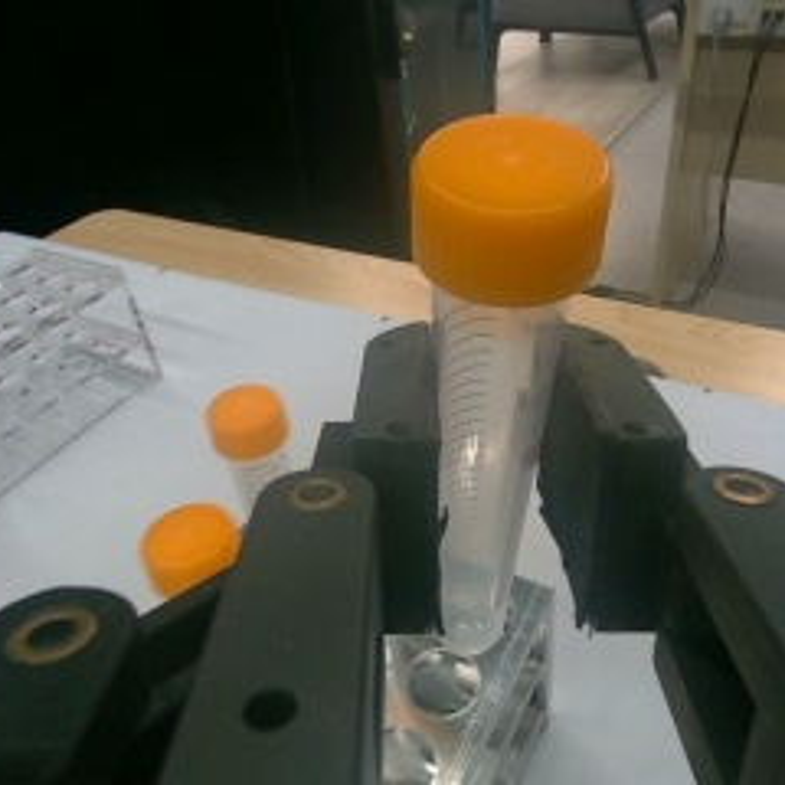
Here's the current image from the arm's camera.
Looking at the cap at (246, 423), how wide is it? Answer in millimeters.
21
